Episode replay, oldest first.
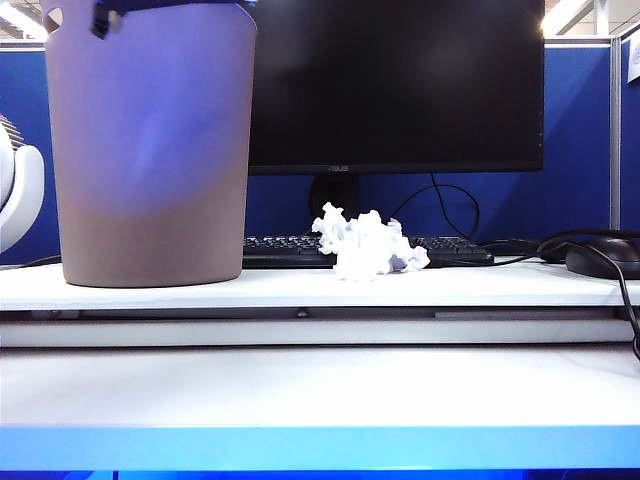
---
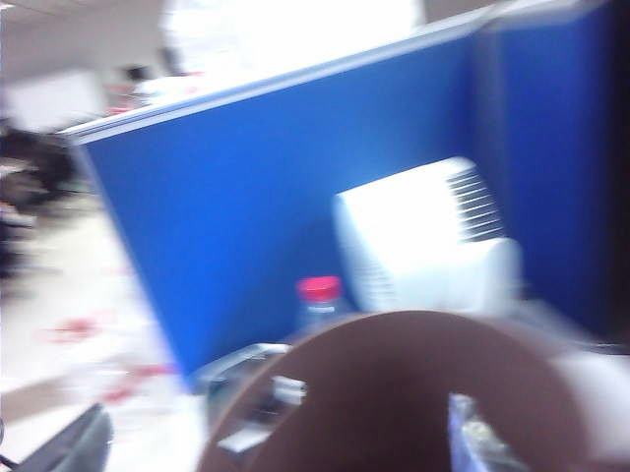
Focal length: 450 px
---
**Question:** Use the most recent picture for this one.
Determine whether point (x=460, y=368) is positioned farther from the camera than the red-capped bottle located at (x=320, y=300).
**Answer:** no

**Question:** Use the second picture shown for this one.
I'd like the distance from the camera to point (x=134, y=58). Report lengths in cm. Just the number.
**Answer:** 342.4

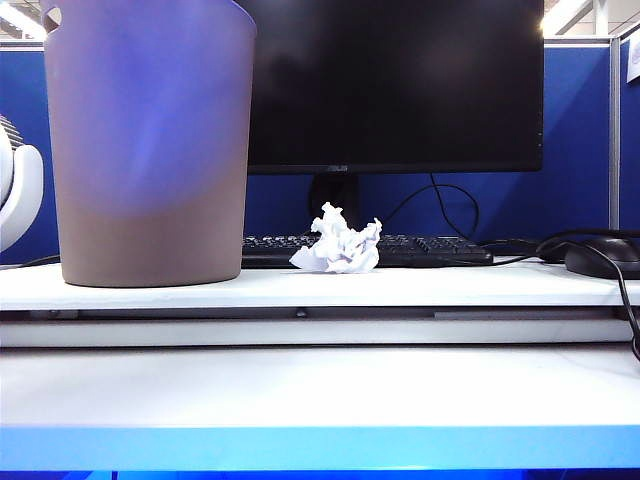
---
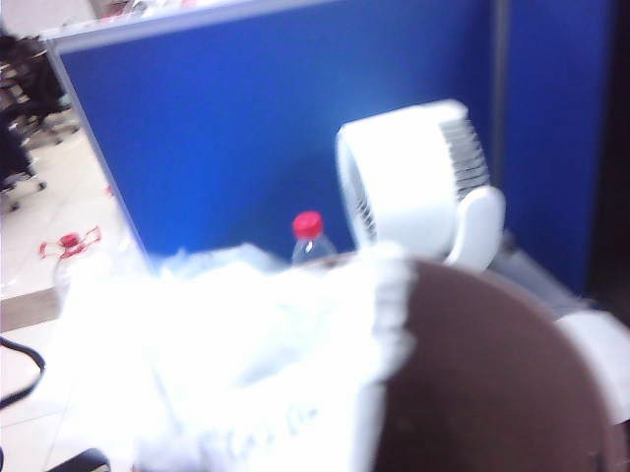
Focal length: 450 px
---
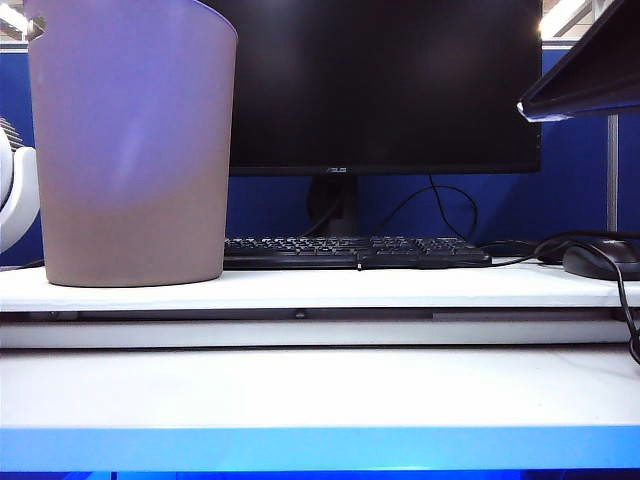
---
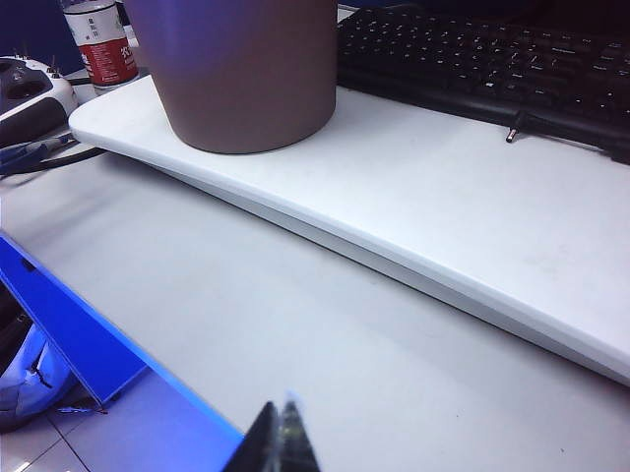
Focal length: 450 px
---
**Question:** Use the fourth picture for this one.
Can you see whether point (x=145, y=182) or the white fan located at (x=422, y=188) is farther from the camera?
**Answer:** point (x=145, y=182)

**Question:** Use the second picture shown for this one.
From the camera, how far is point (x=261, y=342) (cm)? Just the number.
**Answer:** 77.5

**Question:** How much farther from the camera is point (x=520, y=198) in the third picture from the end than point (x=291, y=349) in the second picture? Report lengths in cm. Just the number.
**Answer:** 38.9

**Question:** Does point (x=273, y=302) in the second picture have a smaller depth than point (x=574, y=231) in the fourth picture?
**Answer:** no

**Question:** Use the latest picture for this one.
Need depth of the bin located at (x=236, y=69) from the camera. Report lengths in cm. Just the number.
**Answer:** 34.6

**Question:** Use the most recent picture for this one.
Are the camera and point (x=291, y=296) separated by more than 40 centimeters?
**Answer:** no

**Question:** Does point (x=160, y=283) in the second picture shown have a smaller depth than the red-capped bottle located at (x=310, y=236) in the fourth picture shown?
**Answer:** no

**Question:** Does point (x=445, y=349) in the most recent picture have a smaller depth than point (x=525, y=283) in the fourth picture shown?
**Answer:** yes

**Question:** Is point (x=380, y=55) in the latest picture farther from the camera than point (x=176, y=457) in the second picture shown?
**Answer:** no

